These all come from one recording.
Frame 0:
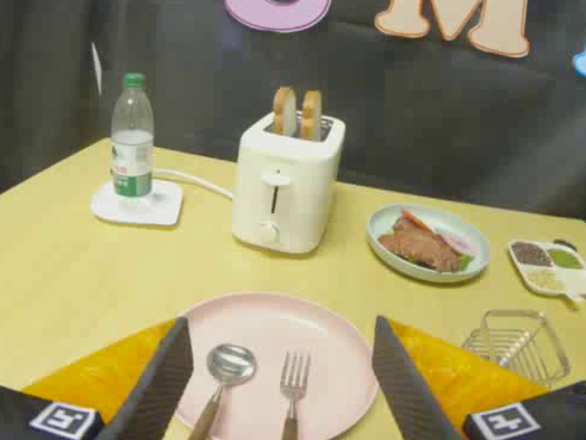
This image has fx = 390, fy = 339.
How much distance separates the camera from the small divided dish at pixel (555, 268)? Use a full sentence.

Seen from the camera, the small divided dish at pixel (555, 268) lies at a depth of 530mm.

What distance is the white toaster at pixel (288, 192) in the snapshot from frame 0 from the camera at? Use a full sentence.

The white toaster at pixel (288, 192) in the snapshot from frame 0 is at a depth of 476mm.

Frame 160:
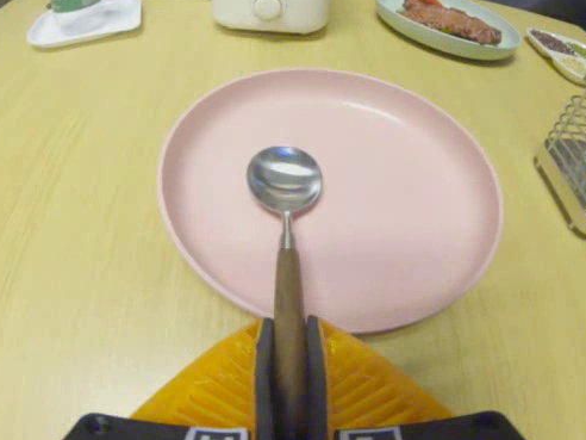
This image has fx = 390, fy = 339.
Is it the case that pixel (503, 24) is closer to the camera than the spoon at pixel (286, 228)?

no

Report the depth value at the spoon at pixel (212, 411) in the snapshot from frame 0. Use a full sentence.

Along the camera's viewing axis, the spoon at pixel (212, 411) in the snapshot from frame 0 is 272mm out.

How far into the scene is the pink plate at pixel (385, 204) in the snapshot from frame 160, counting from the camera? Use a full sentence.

The pink plate at pixel (385, 204) in the snapshot from frame 160 is at a depth of 232mm.

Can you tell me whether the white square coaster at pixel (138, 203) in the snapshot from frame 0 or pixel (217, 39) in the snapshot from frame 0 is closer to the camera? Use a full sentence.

Comparing the white square coaster at pixel (138, 203) in the snapshot from frame 0 with pixel (217, 39) in the snapshot from frame 0, the nearer to the camera is the white square coaster at pixel (138, 203) in the snapshot from frame 0.

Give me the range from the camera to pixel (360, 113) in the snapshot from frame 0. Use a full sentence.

The distance from the camera to pixel (360, 113) in the snapshot from frame 0 is 825mm.

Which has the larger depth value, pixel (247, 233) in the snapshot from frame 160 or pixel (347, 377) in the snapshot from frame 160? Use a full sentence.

Comparing how far pixel (247, 233) in the snapshot from frame 160 and pixel (347, 377) in the snapshot from frame 160 are from the camera, the farther is pixel (247, 233) in the snapshot from frame 160.

